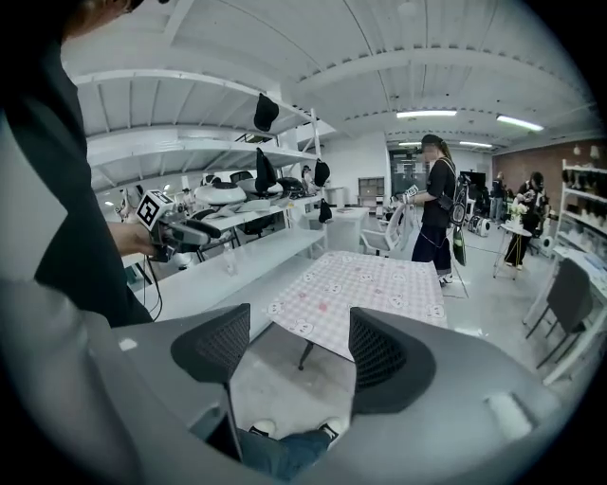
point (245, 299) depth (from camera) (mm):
1282
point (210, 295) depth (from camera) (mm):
698
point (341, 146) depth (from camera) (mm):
4149
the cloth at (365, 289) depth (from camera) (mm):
618
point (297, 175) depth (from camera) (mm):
1729
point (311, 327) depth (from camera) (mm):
471
